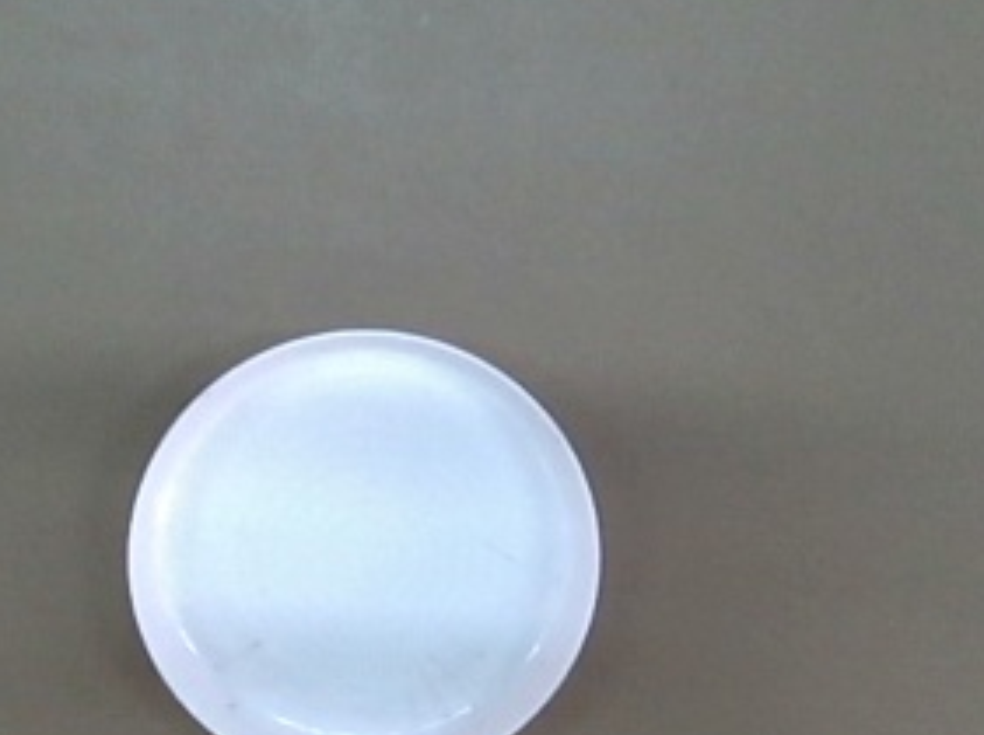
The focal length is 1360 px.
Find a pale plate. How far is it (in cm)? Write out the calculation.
Position in the image: (362, 558)
Opposite edges: (127, 558), (600, 558)
Apparent size = 600 - 127 = 473 px
Physical size: about 18.6 cm
Depth = focal length * physical size / apparent size = 1360 * 18.6 / 473 = 53.5 cm
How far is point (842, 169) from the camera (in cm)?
51.8
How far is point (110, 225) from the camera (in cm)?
51.4
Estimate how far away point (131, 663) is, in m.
0.558
